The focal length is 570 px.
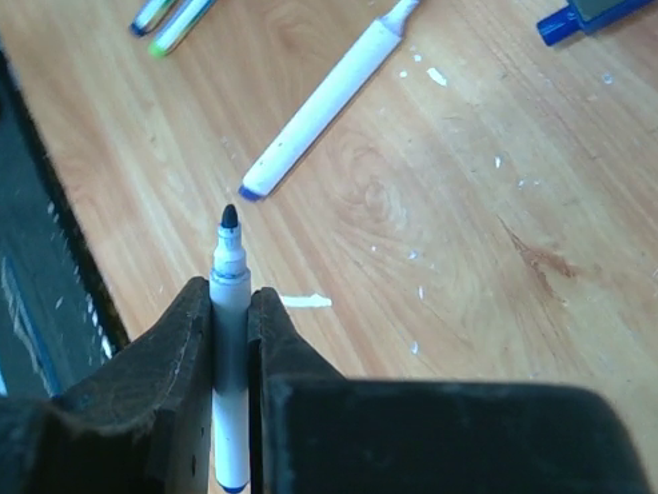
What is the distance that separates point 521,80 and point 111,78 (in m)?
0.22

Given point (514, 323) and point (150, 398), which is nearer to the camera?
point (150, 398)

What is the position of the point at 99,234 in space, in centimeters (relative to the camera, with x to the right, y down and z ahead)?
(-13.3, -0.7, 31.8)

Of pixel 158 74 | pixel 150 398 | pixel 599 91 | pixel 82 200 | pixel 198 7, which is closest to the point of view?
pixel 150 398

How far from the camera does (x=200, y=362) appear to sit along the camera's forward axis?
112 mm

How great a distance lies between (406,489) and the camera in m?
0.03

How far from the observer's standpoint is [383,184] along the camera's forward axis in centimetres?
22.6

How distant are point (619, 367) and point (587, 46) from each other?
100 mm

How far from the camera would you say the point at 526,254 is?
20.1 centimetres

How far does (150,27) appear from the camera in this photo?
279 millimetres

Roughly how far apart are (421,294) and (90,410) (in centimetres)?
16.6

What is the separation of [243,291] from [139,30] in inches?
8.33

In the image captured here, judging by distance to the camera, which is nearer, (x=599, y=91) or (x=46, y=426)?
(x=46, y=426)

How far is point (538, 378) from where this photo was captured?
20.2cm

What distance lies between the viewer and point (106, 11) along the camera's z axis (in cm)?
30.4

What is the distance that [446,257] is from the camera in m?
0.21

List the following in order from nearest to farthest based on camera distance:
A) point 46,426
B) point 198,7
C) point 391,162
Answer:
point 46,426 < point 391,162 < point 198,7

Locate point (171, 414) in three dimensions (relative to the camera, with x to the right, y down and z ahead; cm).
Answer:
(-2.2, 2.3, 7.7)

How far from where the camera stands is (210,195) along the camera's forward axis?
0.27m

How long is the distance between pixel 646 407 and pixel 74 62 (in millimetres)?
324

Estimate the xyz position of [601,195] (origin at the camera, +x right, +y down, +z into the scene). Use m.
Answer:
(0.084, -0.016, 0.188)

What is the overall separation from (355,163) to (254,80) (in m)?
0.07

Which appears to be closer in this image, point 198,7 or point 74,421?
point 74,421
